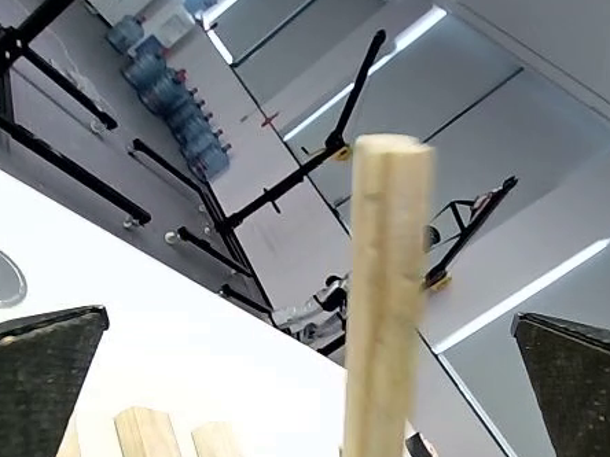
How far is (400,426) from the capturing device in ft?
0.385

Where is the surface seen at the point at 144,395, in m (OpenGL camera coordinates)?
(-0.135, -0.141, -0.341)

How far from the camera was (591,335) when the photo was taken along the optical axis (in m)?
0.071

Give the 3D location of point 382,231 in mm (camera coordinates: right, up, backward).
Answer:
(19, -1, -100)

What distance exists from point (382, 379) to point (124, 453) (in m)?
0.248

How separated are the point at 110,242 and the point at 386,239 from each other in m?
0.426

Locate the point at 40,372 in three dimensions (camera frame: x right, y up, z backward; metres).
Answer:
(-0.047, -0.026, -0.073)

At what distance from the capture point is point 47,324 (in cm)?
7.6

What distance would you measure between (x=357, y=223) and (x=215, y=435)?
12.49 inches

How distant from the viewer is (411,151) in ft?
0.322

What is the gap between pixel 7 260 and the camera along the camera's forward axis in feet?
1.038

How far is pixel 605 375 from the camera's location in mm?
63

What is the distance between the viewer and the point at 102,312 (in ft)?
0.308

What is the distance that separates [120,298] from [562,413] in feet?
1.323

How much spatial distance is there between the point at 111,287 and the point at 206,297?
0.188 meters

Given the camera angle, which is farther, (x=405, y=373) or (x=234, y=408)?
(x=234, y=408)

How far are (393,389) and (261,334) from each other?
23.10 inches

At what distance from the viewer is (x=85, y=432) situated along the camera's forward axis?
26.7cm

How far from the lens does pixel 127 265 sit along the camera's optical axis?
46.0 centimetres

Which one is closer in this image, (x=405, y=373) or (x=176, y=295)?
(x=405, y=373)
